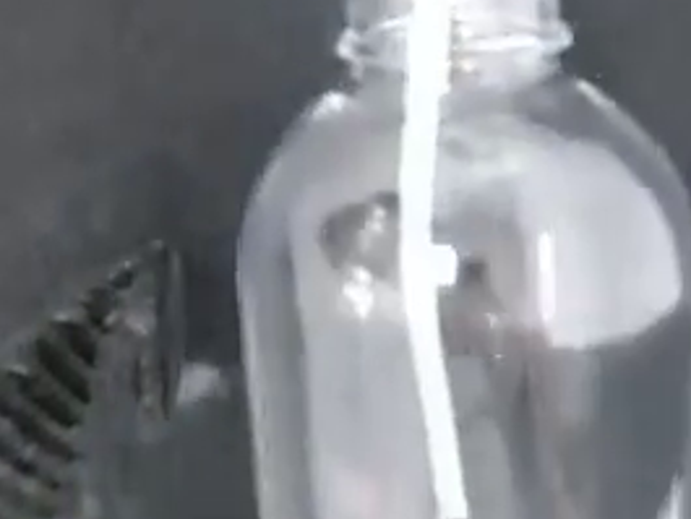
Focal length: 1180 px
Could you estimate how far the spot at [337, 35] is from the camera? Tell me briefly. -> 12.5 cm.
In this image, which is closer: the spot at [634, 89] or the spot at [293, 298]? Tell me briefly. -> Pretty sure it's the spot at [293, 298].
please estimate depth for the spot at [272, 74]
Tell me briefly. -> Estimated at 12.4 cm.
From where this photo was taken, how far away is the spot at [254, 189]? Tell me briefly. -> 12.7 cm, roughly.
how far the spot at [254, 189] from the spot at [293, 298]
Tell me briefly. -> Somewhere around 1.9 cm.
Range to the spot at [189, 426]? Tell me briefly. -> It's about 13.3 cm away.
